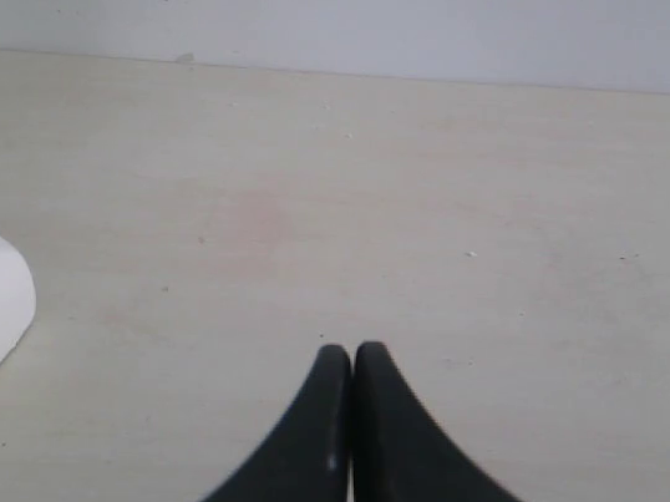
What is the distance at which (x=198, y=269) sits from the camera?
41.9 centimetres

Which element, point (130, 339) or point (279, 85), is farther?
point (279, 85)

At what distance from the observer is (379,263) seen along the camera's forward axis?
427 millimetres

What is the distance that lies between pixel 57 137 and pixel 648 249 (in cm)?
50.2

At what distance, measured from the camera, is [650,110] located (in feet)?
2.091

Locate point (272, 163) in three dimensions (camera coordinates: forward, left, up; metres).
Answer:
(0.532, 0.055, 0.076)

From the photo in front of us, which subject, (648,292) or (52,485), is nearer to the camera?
(52,485)

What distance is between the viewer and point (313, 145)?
0.560 metres

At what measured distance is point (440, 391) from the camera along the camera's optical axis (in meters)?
0.341

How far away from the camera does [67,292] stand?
0.399 metres

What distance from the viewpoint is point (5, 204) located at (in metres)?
0.475

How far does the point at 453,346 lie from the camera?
367mm

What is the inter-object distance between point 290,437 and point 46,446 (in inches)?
10.81

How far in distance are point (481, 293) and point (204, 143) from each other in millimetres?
292

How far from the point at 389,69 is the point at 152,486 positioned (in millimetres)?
509

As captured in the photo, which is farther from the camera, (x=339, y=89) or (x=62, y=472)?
(x=339, y=89)

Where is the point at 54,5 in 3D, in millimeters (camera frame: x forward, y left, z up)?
(683, 309, 271)

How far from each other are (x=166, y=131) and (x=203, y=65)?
0.535 feet

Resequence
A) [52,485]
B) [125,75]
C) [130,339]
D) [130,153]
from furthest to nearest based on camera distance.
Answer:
[125,75] → [130,153] → [130,339] → [52,485]

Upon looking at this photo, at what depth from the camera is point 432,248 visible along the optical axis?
0.442 m

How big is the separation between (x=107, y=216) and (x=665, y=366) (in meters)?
0.390

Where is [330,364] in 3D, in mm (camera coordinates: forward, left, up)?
(108, 1, -20)

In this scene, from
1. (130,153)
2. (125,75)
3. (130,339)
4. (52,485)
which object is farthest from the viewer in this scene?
(125,75)
